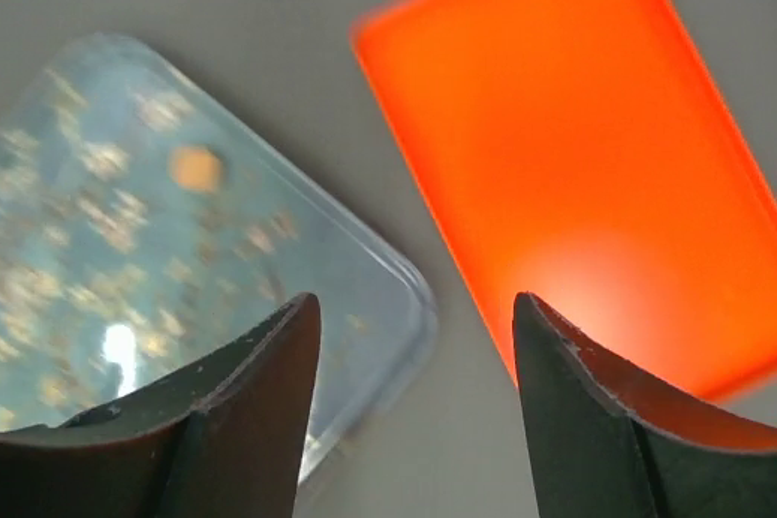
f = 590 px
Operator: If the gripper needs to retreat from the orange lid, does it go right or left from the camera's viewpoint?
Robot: left
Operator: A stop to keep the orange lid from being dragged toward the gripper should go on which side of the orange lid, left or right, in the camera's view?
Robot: left
